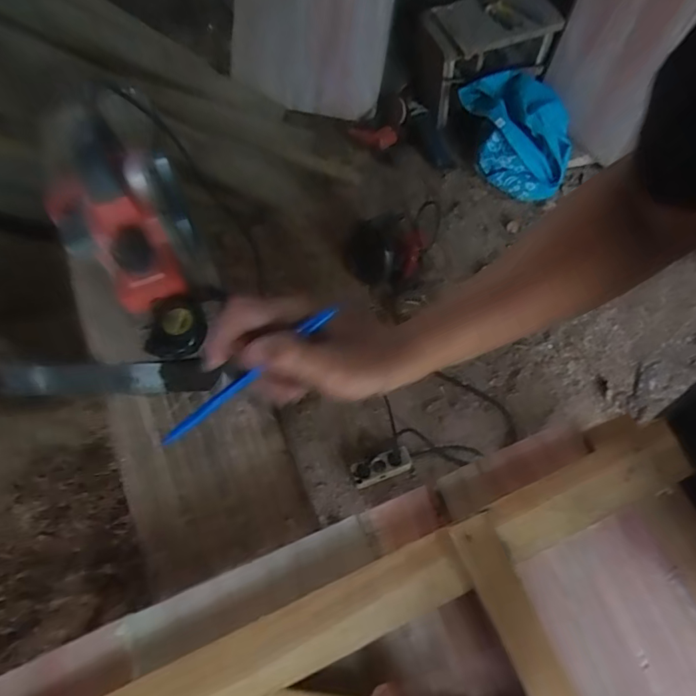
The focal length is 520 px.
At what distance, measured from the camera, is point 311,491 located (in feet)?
4.11

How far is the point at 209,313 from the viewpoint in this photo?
0.65 m

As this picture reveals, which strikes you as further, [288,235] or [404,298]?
[288,235]

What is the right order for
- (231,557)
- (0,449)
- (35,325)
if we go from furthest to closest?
(35,325) → (0,449) → (231,557)

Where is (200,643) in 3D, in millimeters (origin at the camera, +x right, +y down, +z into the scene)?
(-128, 255, 447)

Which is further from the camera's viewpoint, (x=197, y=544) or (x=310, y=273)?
(x=310, y=273)

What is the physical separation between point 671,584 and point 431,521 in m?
0.22

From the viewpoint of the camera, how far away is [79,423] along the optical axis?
774 millimetres

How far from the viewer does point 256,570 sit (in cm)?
47.9

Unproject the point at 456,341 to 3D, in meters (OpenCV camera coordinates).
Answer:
(0.083, -0.005, 0.396)

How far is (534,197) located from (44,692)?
162.7 cm

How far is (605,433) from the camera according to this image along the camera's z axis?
51.4cm

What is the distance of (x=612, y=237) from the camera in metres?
0.40

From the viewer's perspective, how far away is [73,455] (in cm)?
73.5

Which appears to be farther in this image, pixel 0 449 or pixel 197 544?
pixel 0 449

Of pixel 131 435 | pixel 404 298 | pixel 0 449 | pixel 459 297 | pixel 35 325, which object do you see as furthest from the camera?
pixel 404 298

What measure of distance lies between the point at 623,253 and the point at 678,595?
311 mm

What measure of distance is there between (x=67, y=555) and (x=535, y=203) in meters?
1.53

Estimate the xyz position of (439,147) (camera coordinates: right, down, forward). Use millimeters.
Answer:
(306, -668, 1727)

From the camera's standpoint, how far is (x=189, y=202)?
149.8cm

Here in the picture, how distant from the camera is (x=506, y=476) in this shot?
0.50 m

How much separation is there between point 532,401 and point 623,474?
940 millimetres

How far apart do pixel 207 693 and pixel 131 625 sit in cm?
9.2
